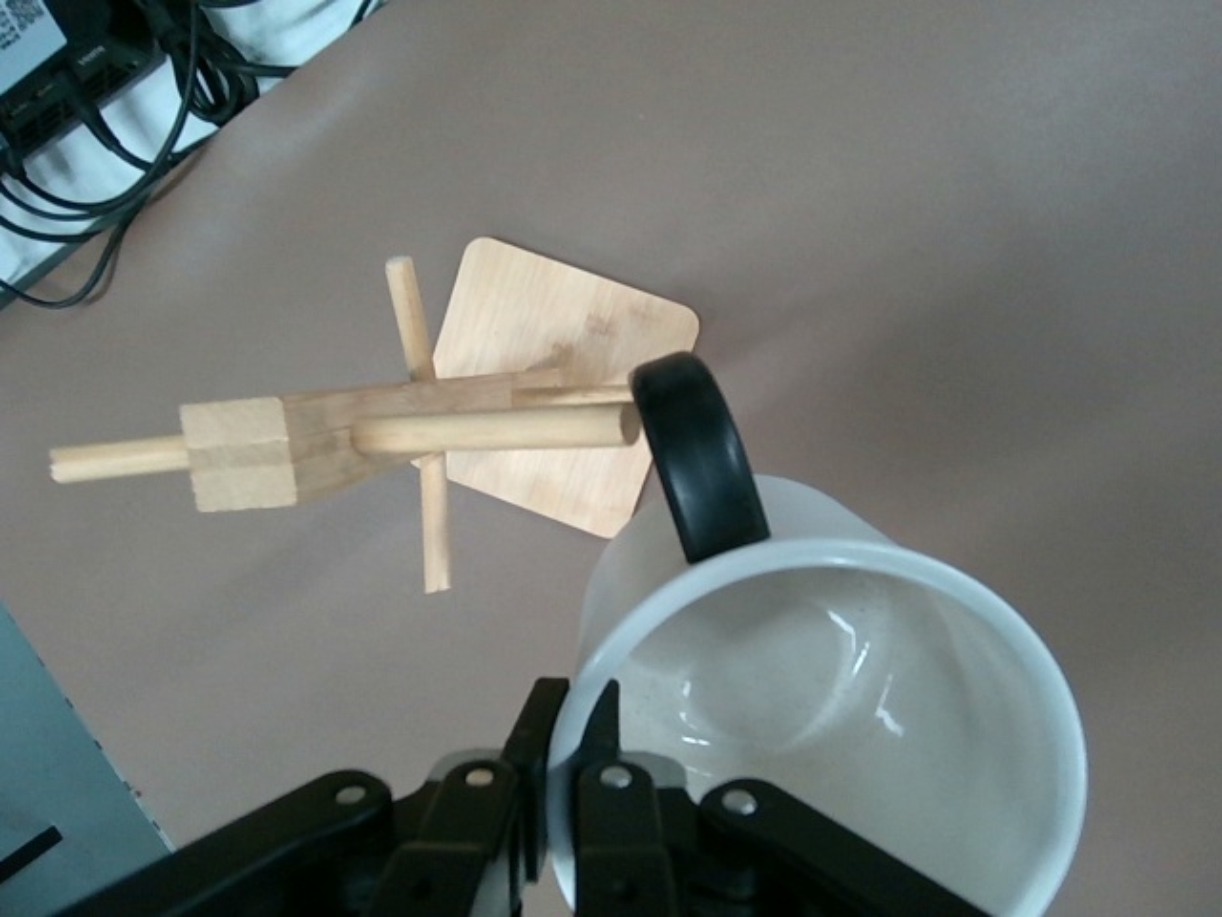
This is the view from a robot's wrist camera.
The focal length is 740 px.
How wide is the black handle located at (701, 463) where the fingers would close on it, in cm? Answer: approx. 1.5 centimetres
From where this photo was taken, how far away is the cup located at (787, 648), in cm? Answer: approx. 21.1 centimetres
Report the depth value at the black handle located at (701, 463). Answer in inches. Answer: approx. 5.1 inches
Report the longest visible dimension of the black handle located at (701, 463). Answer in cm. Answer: approx. 3.7 centimetres
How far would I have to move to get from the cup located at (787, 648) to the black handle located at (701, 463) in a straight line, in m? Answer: approx. 0.102 metres
